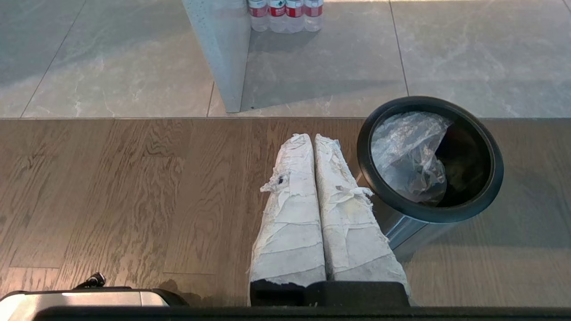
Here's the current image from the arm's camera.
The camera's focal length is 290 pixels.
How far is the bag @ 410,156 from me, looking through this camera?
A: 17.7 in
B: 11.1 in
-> A
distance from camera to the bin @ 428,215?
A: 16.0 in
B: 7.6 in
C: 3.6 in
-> A
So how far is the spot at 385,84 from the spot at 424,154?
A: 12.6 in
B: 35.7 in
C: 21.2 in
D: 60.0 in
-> C
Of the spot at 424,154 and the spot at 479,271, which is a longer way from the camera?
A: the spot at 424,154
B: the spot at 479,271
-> B
